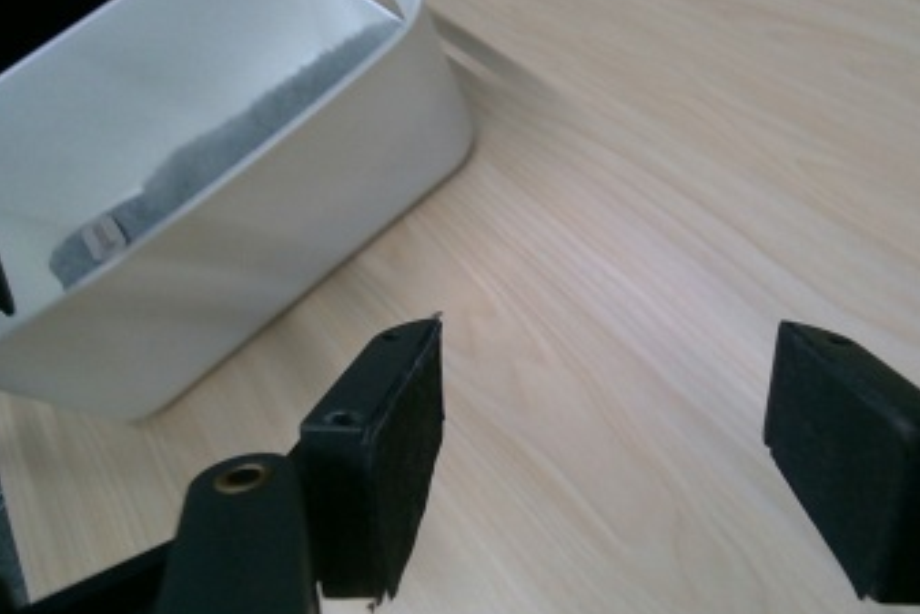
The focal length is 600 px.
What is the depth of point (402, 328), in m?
0.096
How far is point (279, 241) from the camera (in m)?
0.289
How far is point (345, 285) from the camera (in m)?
0.332
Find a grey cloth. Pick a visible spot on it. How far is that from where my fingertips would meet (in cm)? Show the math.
Where the fingertips would meet: at (594, 351), depth ≈ 11.2 cm
Grey cloth: at (222, 145), depth ≈ 30.8 cm
Ahead = object depth - fingertip depth = 30.8 - 11.2 = 19.6 cm
Right of the fingertips ≈ -17.8 cm
Down from the fingertips ≈ -9.5 cm
Distance = √(ahead² + right² + down²) = √(19.6² + (-17.8)² + (-9.5)²) = 28.1 cm
